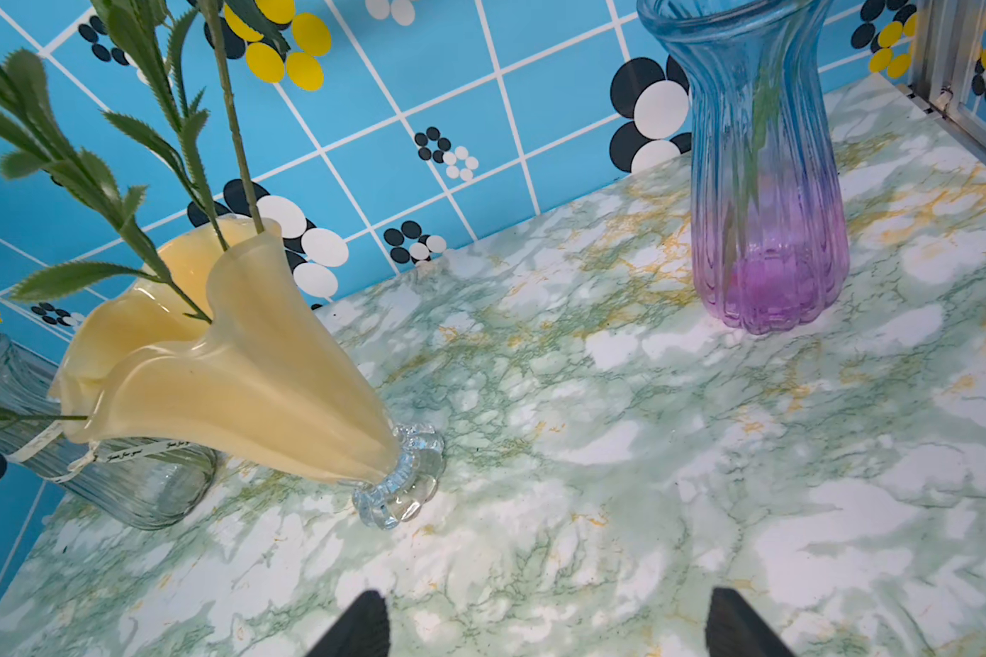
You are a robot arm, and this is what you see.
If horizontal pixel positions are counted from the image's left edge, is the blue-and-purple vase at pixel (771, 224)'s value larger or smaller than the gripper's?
larger
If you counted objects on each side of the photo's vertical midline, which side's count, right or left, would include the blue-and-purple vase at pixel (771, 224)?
right
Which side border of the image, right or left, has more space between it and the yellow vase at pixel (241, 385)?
right
